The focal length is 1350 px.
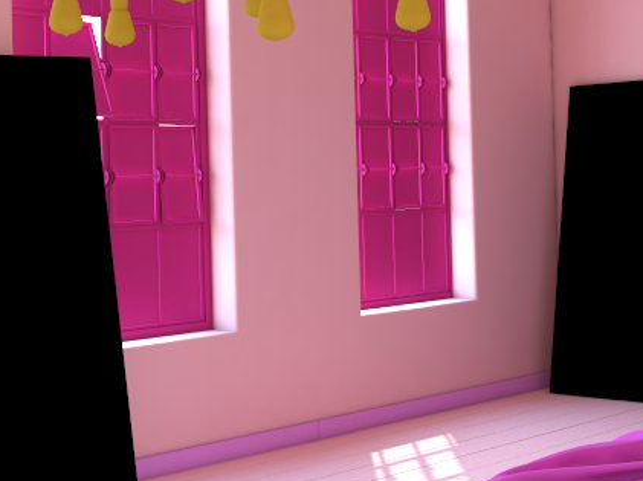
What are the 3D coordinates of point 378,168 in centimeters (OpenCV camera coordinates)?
(37, -48, 896)

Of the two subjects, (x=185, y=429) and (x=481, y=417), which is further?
(x=481, y=417)

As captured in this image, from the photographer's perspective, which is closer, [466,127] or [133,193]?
[133,193]

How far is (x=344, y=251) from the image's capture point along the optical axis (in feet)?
27.7

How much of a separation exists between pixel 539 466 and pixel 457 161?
168 inches

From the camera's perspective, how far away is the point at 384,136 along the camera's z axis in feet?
29.7

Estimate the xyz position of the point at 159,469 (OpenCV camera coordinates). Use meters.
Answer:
(-0.87, 1.22, 7.28)

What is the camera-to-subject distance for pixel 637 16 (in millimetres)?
9690

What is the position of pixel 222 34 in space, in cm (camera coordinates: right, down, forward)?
(-57, -118, 770)

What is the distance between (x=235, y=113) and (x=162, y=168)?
1.75ft

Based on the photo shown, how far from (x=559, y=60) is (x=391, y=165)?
1.86 metres

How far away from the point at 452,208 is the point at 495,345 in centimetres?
101

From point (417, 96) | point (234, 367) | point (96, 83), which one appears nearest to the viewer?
point (96, 83)

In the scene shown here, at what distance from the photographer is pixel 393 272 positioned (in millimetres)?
9141

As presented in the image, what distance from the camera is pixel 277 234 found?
7.98 m

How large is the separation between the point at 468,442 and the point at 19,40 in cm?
350

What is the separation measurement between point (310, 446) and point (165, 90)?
2.25 meters

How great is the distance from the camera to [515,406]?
9.28m

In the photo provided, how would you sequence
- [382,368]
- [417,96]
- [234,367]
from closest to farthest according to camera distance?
1. [234,367]
2. [382,368]
3. [417,96]

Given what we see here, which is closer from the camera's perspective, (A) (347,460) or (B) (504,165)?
(A) (347,460)

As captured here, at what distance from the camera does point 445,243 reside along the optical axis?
9.56 m

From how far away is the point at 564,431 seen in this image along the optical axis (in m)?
8.40

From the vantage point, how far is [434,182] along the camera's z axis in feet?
31.1
